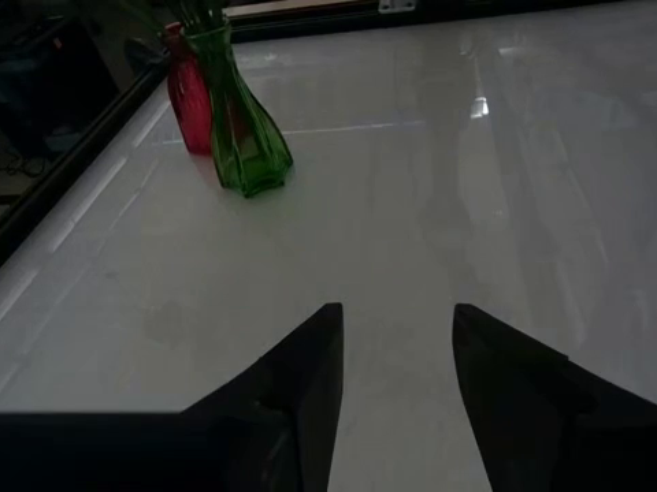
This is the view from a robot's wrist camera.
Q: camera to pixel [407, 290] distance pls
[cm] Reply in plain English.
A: Roughly 27.9 cm.
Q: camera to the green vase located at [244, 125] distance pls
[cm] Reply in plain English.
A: Roughly 34.1 cm.
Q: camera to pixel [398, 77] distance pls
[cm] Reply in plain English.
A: Roughly 48.9 cm.
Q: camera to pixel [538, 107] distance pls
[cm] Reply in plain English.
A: Roughly 39.9 cm.
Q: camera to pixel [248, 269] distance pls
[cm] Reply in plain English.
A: Roughly 31.8 cm.
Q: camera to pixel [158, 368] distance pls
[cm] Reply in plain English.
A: Roughly 27.3 cm.
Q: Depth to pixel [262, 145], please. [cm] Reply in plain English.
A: Around 34.9 cm.
